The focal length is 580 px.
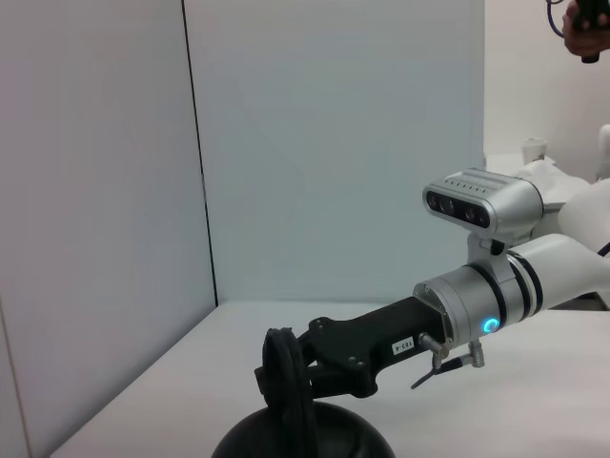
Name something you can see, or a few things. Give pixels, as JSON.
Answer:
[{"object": "handle", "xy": [283, 386]}]

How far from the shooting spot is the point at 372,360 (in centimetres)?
40.6

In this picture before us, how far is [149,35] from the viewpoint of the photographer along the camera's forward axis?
0.70 metres

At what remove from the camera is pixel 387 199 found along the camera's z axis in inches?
30.76

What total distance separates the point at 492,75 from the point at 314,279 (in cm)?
147.2

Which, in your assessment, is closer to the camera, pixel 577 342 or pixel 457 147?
pixel 577 342

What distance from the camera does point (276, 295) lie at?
866mm

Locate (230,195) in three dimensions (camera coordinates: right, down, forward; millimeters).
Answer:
(-98, -52, 836)

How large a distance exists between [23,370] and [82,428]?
0.10 metres

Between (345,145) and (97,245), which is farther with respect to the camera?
(345,145)

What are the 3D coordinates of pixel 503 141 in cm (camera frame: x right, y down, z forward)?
(72.7, -31.7, 207.3)

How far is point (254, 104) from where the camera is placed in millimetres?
787

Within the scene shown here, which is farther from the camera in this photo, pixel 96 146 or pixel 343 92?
pixel 343 92

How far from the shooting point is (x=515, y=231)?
399mm

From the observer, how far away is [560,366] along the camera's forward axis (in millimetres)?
608

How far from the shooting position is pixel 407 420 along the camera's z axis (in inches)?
21.12

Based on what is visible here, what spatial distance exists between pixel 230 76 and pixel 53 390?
0.45 metres

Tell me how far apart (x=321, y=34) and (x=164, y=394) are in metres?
0.47
